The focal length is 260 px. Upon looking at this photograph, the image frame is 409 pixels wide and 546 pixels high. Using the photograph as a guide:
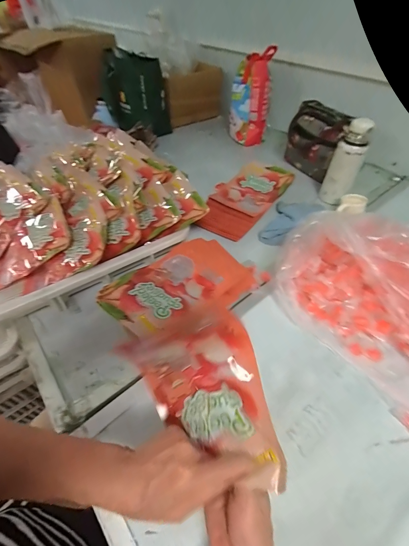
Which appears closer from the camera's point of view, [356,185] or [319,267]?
[319,267]

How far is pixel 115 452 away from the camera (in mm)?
266

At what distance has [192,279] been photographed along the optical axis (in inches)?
21.30

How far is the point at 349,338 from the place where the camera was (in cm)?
47.0

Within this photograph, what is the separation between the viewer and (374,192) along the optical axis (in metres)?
0.847

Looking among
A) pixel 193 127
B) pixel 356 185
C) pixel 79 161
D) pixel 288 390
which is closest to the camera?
pixel 288 390

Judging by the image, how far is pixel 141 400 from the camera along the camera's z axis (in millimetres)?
409

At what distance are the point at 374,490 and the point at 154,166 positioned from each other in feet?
2.376

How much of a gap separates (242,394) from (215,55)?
139.6 cm

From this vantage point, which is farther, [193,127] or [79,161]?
[193,127]

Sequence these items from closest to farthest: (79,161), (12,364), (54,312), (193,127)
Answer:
(54,312) → (12,364) → (79,161) → (193,127)

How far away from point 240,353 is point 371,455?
26.8cm

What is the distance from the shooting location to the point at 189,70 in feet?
3.729

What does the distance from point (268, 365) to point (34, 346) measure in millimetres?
417

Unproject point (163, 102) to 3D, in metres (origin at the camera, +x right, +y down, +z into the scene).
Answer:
(-0.160, -0.669, 1.019)

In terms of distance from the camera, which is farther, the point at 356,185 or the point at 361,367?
the point at 356,185

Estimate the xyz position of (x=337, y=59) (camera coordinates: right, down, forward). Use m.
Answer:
(0.784, -1.258, 1.530)

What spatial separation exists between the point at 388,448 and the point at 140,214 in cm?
59.5

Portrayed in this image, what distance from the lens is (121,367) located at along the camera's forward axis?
0.448m

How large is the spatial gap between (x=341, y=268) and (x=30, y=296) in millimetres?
581

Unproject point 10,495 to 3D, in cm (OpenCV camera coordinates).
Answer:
(-18.2, 20.9, 24.4)

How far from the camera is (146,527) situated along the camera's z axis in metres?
0.313

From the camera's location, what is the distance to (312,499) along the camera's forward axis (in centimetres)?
34.0
